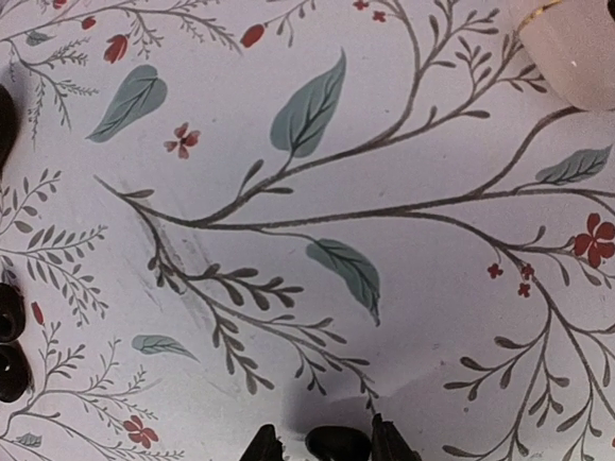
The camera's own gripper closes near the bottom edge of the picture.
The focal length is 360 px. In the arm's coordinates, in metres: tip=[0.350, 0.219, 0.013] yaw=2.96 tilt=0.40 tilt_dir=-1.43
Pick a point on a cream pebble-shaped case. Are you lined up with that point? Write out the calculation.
Cream pebble-shaped case: at (592, 48)
Going straight down, the gripper lands at: (327, 429)
Offset right in the picture ≈ 0.070 m
Offset up in the picture ≈ 0.103 m
Picture right, in the arm's axes = (cos(yaw), sin(yaw)) = (cos(2.96), sin(2.96)) = (-0.984, 0.181)
Picture up, in the arm's axes = (-sin(yaw), cos(yaw)) = (-0.181, -0.984)
Move = offset right × picture right + offset up × picture up = 0.070 × (-0.984, 0.181) + 0.103 × (-0.181, -0.984) = (-0.088, -0.089) m
Goal = tip + move = (0.350, 0.219) + (-0.088, -0.089) = (0.262, 0.130) m
Length of the move = √((-0.088)² + (-0.089)²) = 0.125 m
Lined up (within 0.02 m)? 0.125 ≥ 0.02, so no
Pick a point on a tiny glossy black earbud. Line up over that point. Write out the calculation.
Tiny glossy black earbud: at (342, 448)
Going straight down, the gripper lands at: (327, 429)
Offset right in the picture ≈ 0.005 m
Offset up in the picture ≈ -0.005 m
Picture right, in the arm's axes = (cos(yaw), sin(yaw)) = (cos(2.96), sin(2.96)) = (-0.984, 0.181)
Picture up, in the arm's axes = (-sin(yaw), cos(yaw)) = (-0.181, -0.984)
Move = offset right × picture right + offset up × picture up = 0.005 × (-0.984, 0.181) + (-0.005) × (-0.181, -0.984) = (-0.004, 0.006) m
Goal = tip + move = (0.350, 0.219) + (-0.004, 0.006) = (0.346, 0.225) m
Length of the move = √((-0.004)² + 0.006²) = 0.007 m
Lined up already (within 0.02 m)? 0.007 < 0.02, so yes
